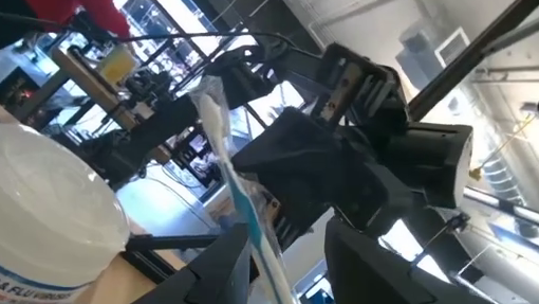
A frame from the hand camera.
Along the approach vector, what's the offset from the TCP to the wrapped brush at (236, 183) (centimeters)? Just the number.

10.6

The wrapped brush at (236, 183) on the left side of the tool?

Yep

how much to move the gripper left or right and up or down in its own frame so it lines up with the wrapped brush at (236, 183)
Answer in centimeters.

2.6 left / 2.3 down

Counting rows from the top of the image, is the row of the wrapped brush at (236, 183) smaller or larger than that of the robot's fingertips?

Smaller

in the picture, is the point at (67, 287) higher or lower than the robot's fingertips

Lower

